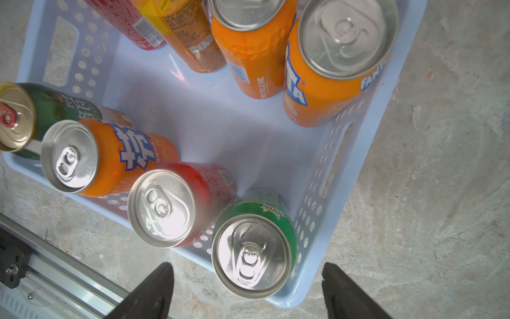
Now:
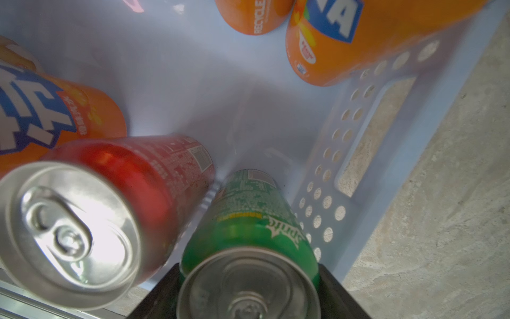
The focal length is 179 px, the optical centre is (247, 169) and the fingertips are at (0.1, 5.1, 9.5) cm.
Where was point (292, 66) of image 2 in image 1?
[287, 115]
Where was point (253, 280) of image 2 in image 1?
[254, 236]
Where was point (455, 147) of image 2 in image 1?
[431, 167]
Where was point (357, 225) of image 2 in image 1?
[325, 215]
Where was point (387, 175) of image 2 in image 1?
[342, 180]
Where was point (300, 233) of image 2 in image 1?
[282, 213]
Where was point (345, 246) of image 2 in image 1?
[318, 230]
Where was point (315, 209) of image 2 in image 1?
[307, 212]
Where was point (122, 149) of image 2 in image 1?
[187, 165]
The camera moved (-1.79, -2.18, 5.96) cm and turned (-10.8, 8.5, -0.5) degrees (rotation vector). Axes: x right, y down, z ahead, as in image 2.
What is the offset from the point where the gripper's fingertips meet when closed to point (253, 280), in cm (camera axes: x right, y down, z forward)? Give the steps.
In image 1: (254, 236)
Lens distortion: small
With the camera's turn undone = (254, 236) rotated by (10.8, -8.5, 0.5) degrees = (227, 200)
Disparity in y = 200 - 280 = -80 px
Pixels from centre = 200 - 169 = 31 px
Depth = (focal length * move down - pixels from centre * move ahead) / disparity = (179 * (-2.18) - 31 * 5.96) / (-80) = (-390.22 - 184.76) / (-80) = -574.98 / (-80) = 7.2 cm
Right of the camera ~ 0.3 cm
Down from the camera ~ 4.1 cm
Offset = (right, down, depth) - fingertips = (0.3, 4.1, 7.2) - (0.1, 5.1, 9.5) = (0.2, -1.0, -2.3) cm
Is that point where the fingertips would close? no
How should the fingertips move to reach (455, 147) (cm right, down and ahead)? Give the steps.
In image 1: (431, 167)
Lens distortion: small
With the camera's turn undone = (431, 167) rotated by (10.8, -8.5, 0.5) degrees = (386, 136)
Disparity in x = 386 - 455 = -69 px
Pixels from centre = 386 - 247 = 139 px
Depth = (focal length * move right - pixels from centre * move ahead) / disparity = (179 * (-1.79) - 139 * 5.96) / (-69) = (-320.41 - 828.44) / (-69) = -1148.85 / (-69) = 16.6 cm
Right of the camera = (x - centre x) * depth / focal length = (455 - 247) * 16.6 / 179 = 19.3 cm
Down from the camera = (y - centre y) * depth / focal length = (147 - 169) * 16.6 / 179 = -2.0 cm
Offset = (right, down, depth) - fingertips = (19.3, -2.0, 16.6) - (0.1, 5.1, 9.5) = (19.2, -7.1, 7.1) cm
Is that point where the fingertips would close? no
